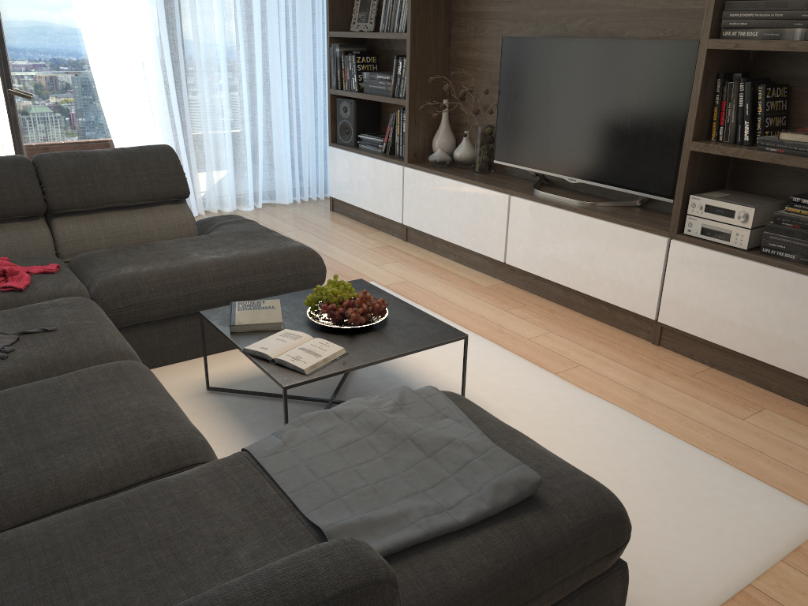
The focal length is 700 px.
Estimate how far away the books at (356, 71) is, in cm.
495.2
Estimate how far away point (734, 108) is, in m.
2.812
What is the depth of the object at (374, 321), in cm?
252.8
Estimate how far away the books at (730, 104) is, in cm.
290.2
